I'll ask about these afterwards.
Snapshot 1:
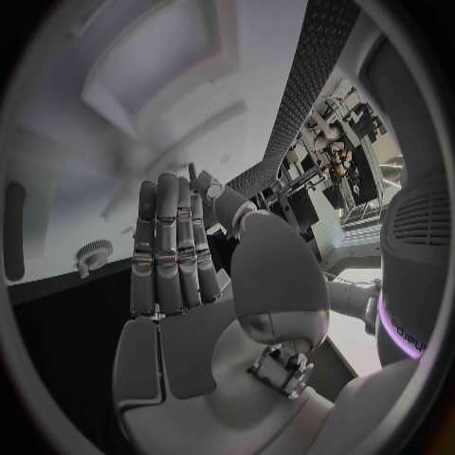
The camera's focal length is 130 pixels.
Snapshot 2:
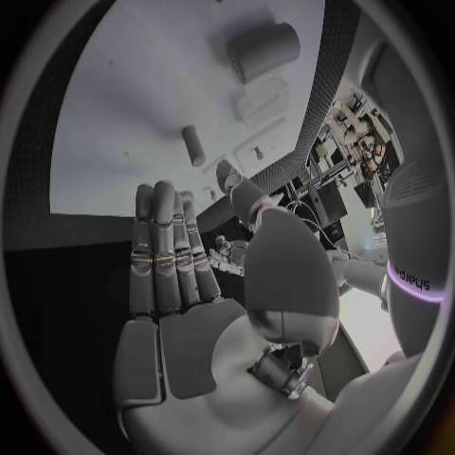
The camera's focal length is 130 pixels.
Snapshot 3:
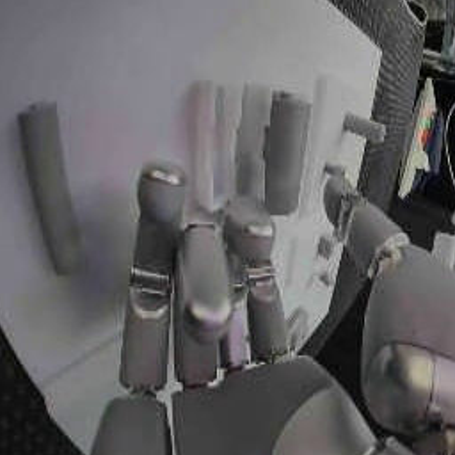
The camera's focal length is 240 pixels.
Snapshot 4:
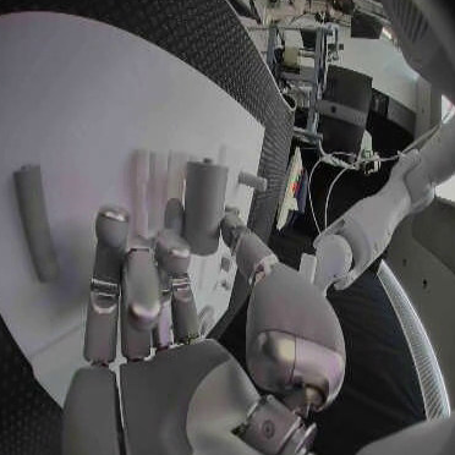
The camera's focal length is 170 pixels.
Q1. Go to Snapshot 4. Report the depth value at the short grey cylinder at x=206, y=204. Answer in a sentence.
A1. The z-distance from the camera to the short grey cylinder at x=206, y=204 is 0.124 metres.

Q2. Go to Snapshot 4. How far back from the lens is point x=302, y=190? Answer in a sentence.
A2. Point x=302, y=190 has a depth from the camera of 1.625 metres.

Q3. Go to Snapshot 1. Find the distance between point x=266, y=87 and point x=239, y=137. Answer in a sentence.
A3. Going straight from point x=266, y=87 to point x=239, y=137 covers 0.058 metres.

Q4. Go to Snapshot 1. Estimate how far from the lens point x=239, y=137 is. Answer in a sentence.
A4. The camera sees point x=239, y=137 at a depth of 0.138 metres.

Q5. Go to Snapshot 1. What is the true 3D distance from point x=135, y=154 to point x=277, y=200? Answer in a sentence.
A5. Point x=135, y=154 and point x=277, y=200 sit about 1.217 metres from each other.

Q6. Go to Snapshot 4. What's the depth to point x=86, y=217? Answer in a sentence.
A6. Along the camera's viewing axis, point x=86, y=217 is 0.079 metres out.

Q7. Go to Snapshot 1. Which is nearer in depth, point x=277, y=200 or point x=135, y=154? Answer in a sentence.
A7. For point x=277, y=200 versus point x=135, y=154, closer to the camera is point x=135, y=154.

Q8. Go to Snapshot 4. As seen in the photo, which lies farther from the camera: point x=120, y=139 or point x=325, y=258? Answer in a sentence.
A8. Of point x=120, y=139 and point x=325, y=258, the one sitting further away is point x=325, y=258.

